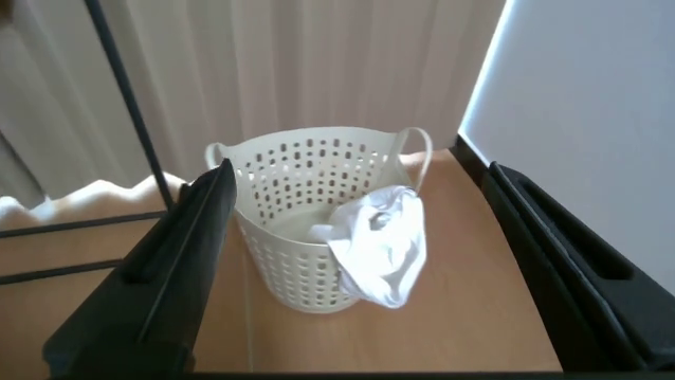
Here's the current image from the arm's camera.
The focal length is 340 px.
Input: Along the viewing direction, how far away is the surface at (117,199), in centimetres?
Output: The estimated depth of the surface at (117,199) from the camera is 111.9 centimetres.
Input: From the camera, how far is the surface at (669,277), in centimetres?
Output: Along the camera's viewing axis, the surface at (669,277) is 69.4 centimetres out.
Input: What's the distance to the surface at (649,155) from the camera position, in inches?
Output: In this image, the depth of the surface at (649,155) is roughly 27.8 inches.
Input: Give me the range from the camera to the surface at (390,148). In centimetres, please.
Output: Measured from the camera, the surface at (390,148) is 86.7 centimetres away.
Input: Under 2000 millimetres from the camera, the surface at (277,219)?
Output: yes
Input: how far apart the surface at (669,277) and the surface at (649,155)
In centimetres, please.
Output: Straight-line distance, the surface at (669,277) to the surface at (649,155): 25.5 centimetres.
